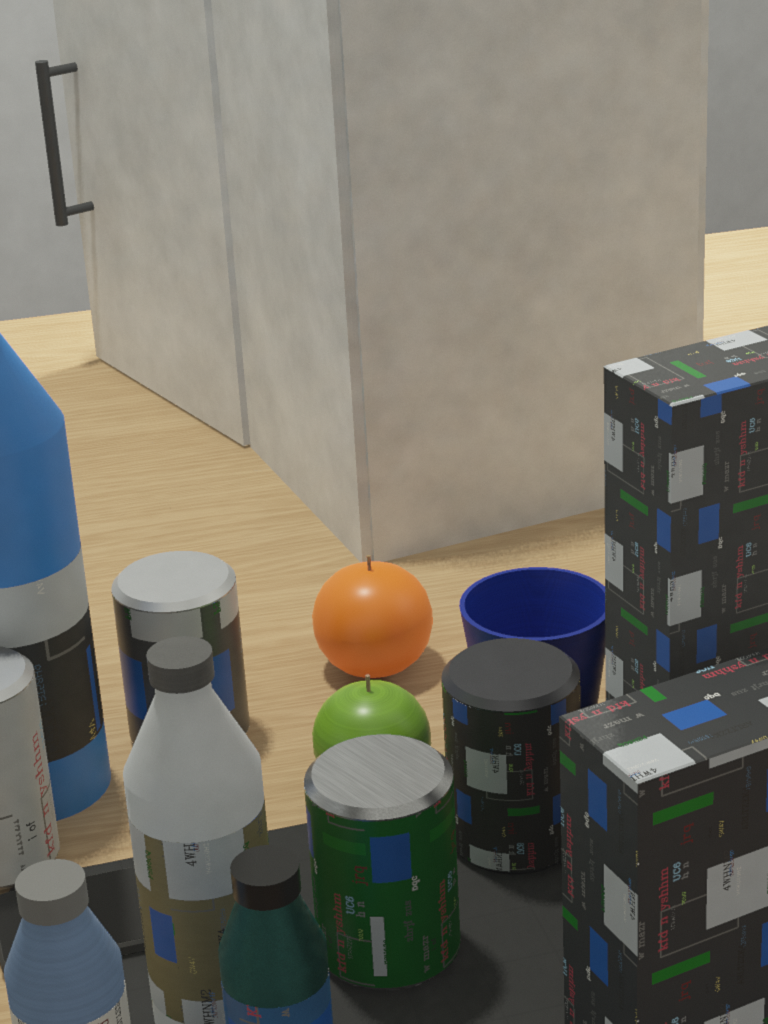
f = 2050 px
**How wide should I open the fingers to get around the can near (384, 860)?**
roughly 72 millimetres

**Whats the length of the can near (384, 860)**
roughly 127 millimetres

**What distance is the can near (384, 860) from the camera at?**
roughly 992 millimetres

